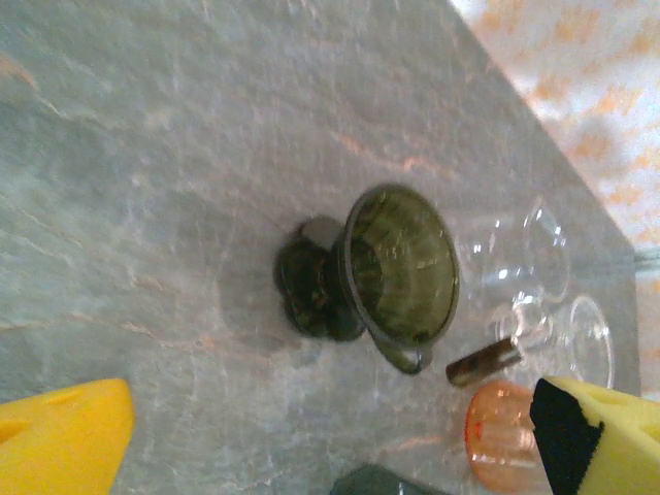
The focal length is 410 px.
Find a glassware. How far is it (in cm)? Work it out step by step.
Location: (378, 273)
Endpoints: (292, 236), (457, 299)
Span in pixels = √((457 - 292)² + (299 - 236)²) = 177 px
Real span ≈ 12.6 cm
Depth = focal length · real span / span in pixels = 410 · 12.6 / 177 = 29.2 cm
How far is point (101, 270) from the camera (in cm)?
22.0
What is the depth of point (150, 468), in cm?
21.7
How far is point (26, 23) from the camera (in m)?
0.218
